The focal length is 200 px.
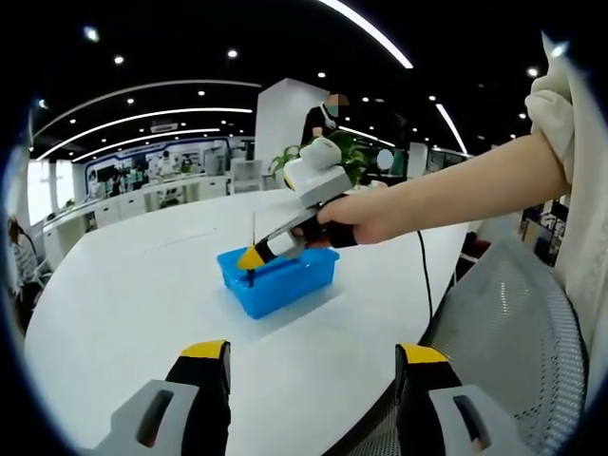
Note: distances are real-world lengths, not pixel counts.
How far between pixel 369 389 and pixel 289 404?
0.081m

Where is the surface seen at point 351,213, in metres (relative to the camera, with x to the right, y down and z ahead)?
(0.039, -0.038, 0.217)

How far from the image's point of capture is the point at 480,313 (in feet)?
0.635

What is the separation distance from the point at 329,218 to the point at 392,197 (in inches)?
3.00

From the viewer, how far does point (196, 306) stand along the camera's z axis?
25.7 centimetres

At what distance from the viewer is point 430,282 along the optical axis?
13.59 inches

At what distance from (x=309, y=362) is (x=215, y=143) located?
18.829 ft

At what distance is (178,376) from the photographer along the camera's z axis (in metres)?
0.058

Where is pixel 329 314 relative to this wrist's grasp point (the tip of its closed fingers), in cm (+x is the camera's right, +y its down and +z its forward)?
(1.5, 3.5, 15.3)

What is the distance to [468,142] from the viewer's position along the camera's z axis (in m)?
3.329

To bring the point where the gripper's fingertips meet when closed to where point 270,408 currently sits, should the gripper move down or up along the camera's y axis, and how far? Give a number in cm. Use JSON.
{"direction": "down", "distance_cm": 9.2}

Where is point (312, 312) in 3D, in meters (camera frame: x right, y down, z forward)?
(-0.005, 0.091, 0.273)

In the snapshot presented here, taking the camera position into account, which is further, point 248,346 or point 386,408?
point 248,346

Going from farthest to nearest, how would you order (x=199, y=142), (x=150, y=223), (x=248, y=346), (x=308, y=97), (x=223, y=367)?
(x=199, y=142) → (x=308, y=97) → (x=150, y=223) → (x=248, y=346) → (x=223, y=367)

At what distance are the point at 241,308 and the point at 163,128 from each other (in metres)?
5.920

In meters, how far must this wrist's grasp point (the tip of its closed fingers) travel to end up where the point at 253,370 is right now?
0.118

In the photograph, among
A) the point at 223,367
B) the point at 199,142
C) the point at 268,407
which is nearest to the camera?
the point at 223,367

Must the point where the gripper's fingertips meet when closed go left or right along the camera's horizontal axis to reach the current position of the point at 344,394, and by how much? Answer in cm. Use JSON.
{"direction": "right", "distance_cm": 2.4}

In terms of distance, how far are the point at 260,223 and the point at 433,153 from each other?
19.173 feet

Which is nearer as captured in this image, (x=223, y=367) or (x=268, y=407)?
(x=223, y=367)

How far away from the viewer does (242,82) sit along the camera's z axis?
261.8cm

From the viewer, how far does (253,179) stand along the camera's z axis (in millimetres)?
2854

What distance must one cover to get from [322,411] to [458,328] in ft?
0.696

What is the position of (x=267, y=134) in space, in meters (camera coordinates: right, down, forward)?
(-0.845, -1.969, 3.020)

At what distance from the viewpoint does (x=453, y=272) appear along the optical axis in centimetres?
38.5

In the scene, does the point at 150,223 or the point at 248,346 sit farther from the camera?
the point at 150,223

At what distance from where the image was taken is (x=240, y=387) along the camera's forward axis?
0.156 meters
